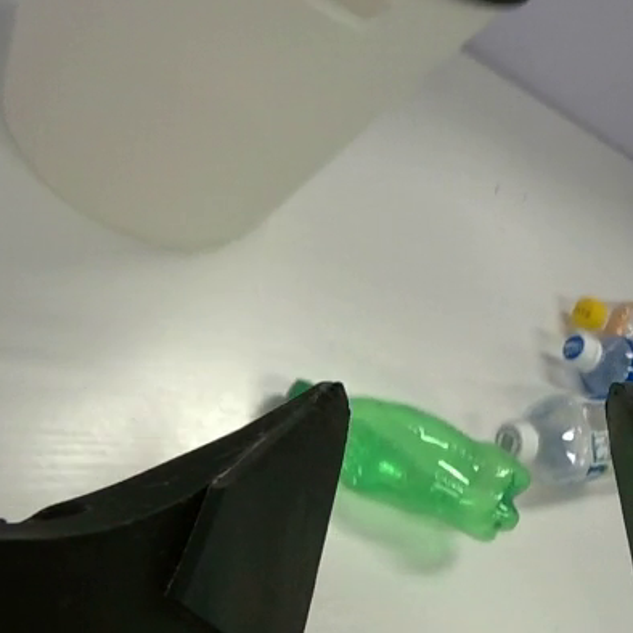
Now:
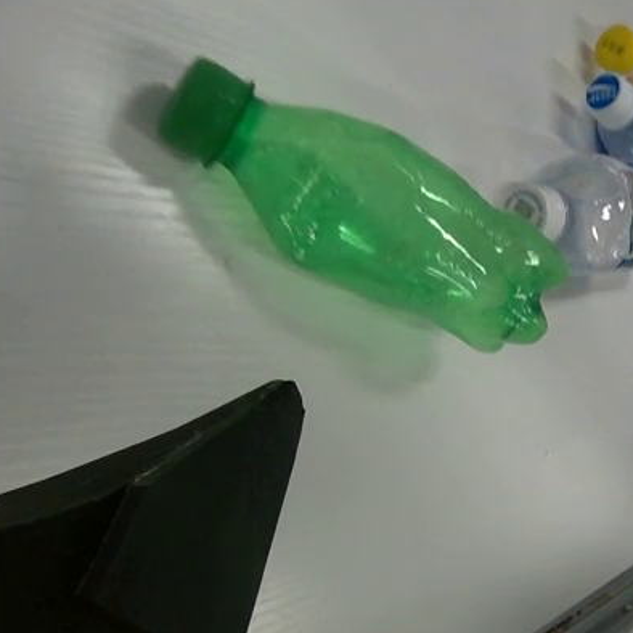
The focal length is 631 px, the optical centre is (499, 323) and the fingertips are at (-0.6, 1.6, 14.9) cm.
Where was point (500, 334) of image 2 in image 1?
[490, 528]
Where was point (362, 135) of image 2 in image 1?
[388, 408]
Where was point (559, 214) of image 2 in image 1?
[533, 440]
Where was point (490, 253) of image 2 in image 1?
[471, 470]
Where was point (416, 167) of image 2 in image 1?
[418, 423]
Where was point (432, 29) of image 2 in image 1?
[442, 329]
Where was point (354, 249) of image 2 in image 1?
[388, 476]
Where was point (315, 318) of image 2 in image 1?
[367, 524]
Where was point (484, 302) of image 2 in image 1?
[477, 506]
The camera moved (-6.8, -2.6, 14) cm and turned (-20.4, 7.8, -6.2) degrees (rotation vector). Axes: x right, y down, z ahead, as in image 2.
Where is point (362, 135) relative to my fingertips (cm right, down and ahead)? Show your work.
Match in image 1: (388, 408)
Lens distortion: small
With the camera's turn undone = (388, 408) rotated by (20.4, -7.8, 6.2) degrees = (296, 161)
Disparity in x = 296 - 362 = -66 px
Pixels from centre = 296 - 499 = -203 px
Depth = (focal length · move right - pixels from centre · move ahead) / disparity = (631 · (-6.8) - (-203) · 14) / (-66) = (-4290.8 - (-2842)) / (-66) = -1448.8 / (-66) = 22.0 cm
Right of the camera = (x - centre x) · depth / focal length = (362 - 499) · 22.0 / 631 = -4.8 cm
Down from the camera = (y - centre y) · depth / focal length = (135 - 323) · 22.0 / 631 = -6.6 cm
From the fingertips = (right, down, depth) - fingertips = (-4.8, -6.6, 22.0) - (-0.6, 1.6, 14.9) = (-4.2, -8.2, 7.1) cm
Between the fingers? no
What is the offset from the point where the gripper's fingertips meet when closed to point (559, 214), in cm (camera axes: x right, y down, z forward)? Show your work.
Match in image 1: (533, 440)
Lens distortion: small
With the camera's turn undone = (533, 440) rotated by (20.4, -7.8, 6.2) degrees = (446, 211)
Disparity in x = 446 - 559 = -113 px
Pixels from centre = 446 - 499 = -53 px
Depth = (focal length · move right - pixels from centre · move ahead) / disparity = (631 · (-6.8) - (-53) · 14) / (-113) = (-4290.8 - (-742)) / (-113) = -3548.8 / (-113) = 31.4 cm
Right of the camera = (x - centre x) · depth / focal length = (559 - 499) · 31.4 / 631 = 3.0 cm
Down from the camera = (y - centre y) · depth / focal length = (214 - 323) · 31.4 / 631 = -5.4 cm
From the fingertips = (right, down, depth) - fingertips = (3.0, -5.4, 31.4) - (-0.6, 1.6, 14.9) = (3.6, -7.0, 16.5) cm
Between the fingers? no
